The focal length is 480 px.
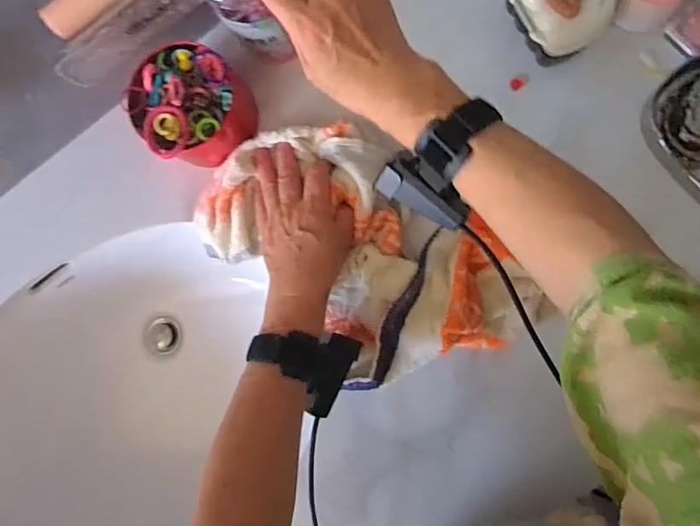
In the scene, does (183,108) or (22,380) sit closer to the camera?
(183,108)

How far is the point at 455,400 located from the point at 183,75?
394 mm

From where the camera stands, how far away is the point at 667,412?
0.217 m

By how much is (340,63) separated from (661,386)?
264 mm

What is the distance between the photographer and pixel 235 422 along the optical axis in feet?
1.137

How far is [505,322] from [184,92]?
0.355 meters

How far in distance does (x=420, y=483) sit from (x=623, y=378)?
0.902ft

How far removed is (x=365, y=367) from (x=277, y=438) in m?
0.117

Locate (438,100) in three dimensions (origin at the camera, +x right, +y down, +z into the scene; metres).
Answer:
(0.058, -0.106, 0.316)

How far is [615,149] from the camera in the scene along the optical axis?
44.4 centimetres

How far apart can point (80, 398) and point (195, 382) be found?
155 millimetres

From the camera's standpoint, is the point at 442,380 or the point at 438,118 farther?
the point at 442,380

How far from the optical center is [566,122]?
1.468 ft

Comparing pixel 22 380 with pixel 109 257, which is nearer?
pixel 22 380

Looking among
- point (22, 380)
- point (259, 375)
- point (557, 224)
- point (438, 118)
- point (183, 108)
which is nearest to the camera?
point (557, 224)

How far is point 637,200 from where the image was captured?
445 mm

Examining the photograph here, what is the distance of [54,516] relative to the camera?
0.567 m

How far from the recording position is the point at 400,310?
0.437 m

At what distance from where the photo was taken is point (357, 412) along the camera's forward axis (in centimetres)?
46.9

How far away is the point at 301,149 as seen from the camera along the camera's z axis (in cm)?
45.8

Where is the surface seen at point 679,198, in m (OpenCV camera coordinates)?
(0.292, -0.057, 0.428)

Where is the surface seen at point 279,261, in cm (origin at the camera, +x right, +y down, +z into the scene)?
(-6.2, -0.1, 42.5)

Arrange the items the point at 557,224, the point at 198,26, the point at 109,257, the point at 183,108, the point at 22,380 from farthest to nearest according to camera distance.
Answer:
the point at 109,257 → the point at 22,380 → the point at 198,26 → the point at 183,108 → the point at 557,224
